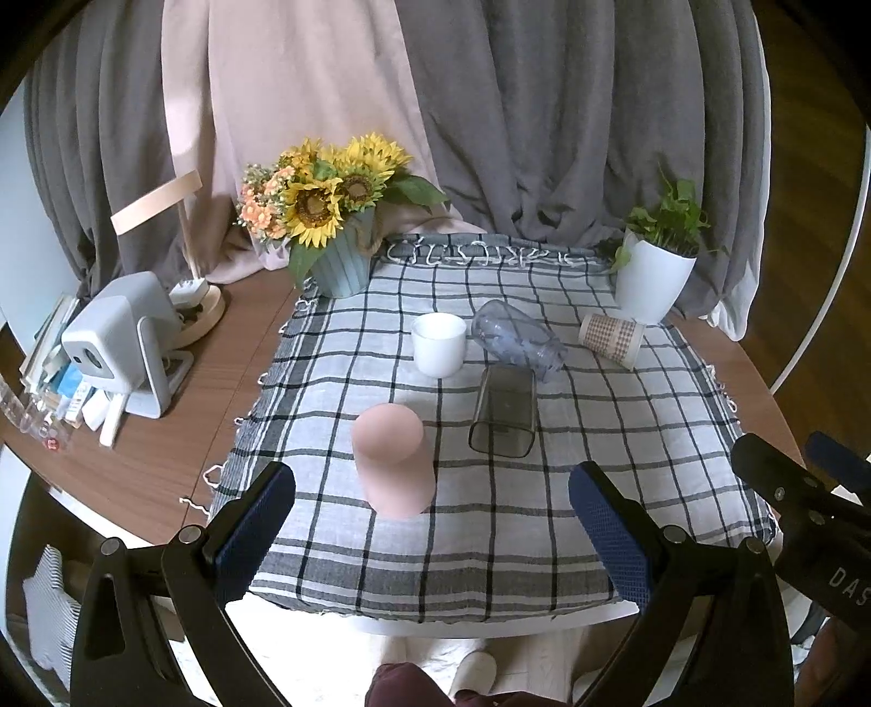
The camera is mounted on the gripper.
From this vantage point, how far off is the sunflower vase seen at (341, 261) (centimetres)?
That's 50.6 cm.

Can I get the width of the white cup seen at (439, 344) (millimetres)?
64 mm or so.

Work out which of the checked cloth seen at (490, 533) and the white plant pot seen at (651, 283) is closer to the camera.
The checked cloth is the nearer one.

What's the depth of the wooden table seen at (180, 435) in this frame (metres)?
Around 0.366 m.

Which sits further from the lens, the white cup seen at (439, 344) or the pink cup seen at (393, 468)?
The white cup is further away.

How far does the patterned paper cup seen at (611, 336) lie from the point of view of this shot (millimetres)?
Estimated at 420 mm.

